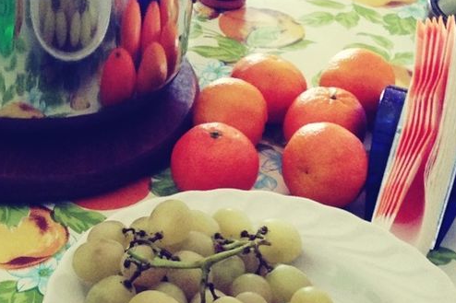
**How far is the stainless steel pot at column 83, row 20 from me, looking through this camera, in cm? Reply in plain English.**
The z-distance from the camera to the stainless steel pot at column 83, row 20 is 85.1 centimeters.

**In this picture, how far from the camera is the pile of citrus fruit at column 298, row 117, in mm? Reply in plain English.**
Looking through the camera, the pile of citrus fruit at column 298, row 117 is about 988 millimeters away.

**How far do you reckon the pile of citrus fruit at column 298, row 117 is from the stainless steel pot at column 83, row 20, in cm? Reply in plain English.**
Measured in 3D, the distance from the pile of citrus fruit at column 298, row 117 to the stainless steel pot at column 83, row 20 is 20.1 centimeters.

